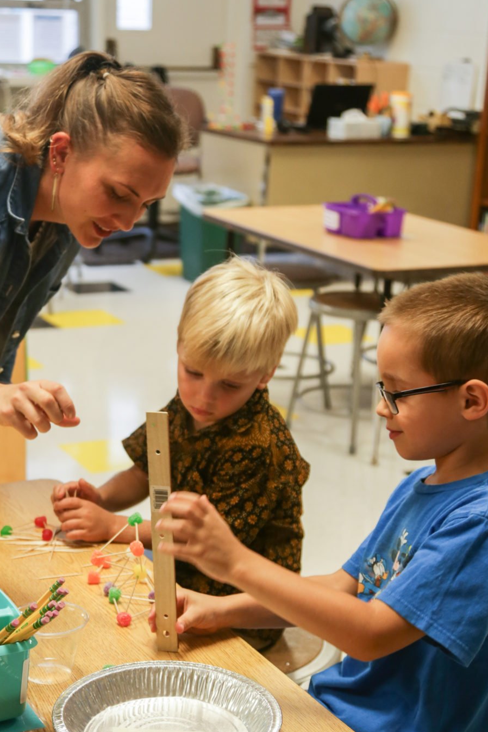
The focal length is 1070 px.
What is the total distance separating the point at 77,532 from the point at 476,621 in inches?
24.3

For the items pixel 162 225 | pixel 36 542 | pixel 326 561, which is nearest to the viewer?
pixel 36 542

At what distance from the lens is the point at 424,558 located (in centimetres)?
118

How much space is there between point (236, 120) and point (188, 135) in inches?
202

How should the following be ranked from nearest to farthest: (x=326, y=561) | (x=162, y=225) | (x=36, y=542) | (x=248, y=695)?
(x=248, y=695), (x=36, y=542), (x=326, y=561), (x=162, y=225)

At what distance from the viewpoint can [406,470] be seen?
3.91 metres

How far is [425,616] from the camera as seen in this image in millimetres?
1154

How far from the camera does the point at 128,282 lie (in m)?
6.61

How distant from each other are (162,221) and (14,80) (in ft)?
5.67

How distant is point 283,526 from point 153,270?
545 cm

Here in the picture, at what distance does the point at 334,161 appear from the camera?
6268 mm

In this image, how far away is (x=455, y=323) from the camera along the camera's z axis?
4.11ft

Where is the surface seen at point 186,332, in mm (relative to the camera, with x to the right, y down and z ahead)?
(-86, -49, 1594)

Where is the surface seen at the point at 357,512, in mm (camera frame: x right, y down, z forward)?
(367, 474, 3493)

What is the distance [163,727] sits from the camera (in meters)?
1.11

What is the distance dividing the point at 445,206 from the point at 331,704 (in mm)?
5801

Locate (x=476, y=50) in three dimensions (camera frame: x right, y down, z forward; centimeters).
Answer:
(148, -201, 695)

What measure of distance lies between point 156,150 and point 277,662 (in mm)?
772

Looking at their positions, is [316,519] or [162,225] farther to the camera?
[162,225]

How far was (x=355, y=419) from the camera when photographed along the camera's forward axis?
13.1 feet

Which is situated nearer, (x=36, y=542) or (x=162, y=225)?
(x=36, y=542)

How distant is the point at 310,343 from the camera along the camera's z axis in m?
5.53

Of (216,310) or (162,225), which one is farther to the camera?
(162,225)
